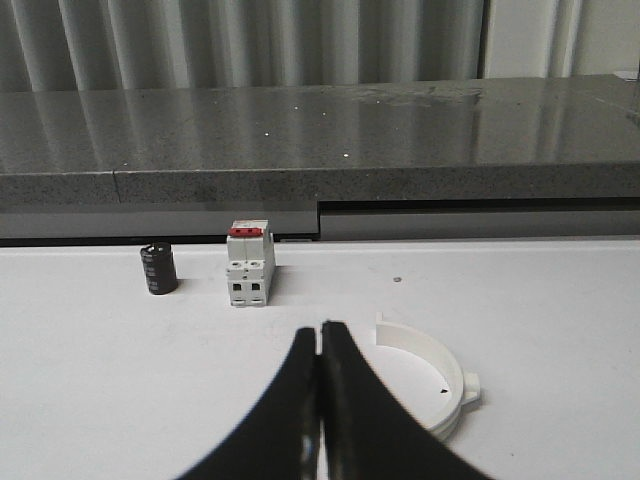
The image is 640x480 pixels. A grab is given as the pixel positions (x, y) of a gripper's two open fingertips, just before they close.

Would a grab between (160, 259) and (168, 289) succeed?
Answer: Yes

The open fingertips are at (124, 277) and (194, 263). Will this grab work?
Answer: Yes

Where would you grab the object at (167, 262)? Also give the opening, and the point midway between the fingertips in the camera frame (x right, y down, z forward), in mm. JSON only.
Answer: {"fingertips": [[121, 282], [196, 262]], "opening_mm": 76, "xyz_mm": [-162, 46, 511]}

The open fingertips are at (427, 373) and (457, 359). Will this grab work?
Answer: Yes

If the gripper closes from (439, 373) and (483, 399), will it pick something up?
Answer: No

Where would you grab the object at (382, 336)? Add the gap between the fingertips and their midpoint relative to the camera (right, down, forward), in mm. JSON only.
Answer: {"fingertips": [[423, 368], [460, 361]], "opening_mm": 31, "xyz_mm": [98, 107, 386]}

